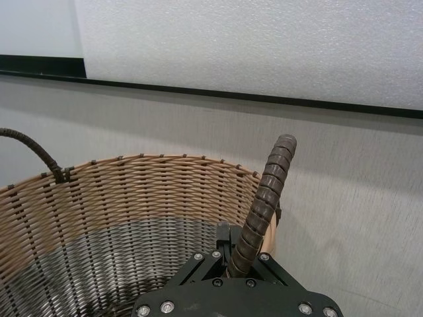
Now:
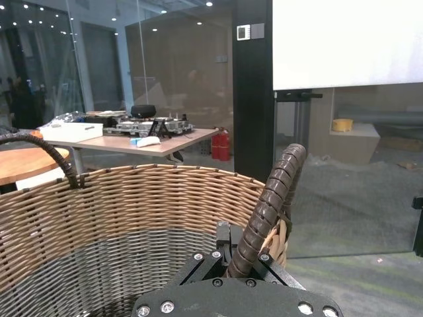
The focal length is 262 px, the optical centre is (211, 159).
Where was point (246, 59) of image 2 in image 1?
hidden
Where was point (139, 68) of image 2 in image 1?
hidden
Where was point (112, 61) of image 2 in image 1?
hidden
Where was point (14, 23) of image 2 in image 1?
out of view
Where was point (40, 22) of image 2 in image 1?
out of view
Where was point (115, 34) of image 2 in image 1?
out of view
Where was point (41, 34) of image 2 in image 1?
out of view
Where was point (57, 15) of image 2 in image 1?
out of view
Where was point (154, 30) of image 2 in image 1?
out of view
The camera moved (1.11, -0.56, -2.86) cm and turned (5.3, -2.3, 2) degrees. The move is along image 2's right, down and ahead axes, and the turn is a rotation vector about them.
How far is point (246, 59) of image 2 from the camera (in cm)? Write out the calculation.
In image 1: hidden, so can't triangulate
Estimated depth ≈ 170.8 cm
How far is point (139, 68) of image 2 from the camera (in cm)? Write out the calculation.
In image 1: hidden, so can't triangulate
Estimated depth ≈ 237.2 cm
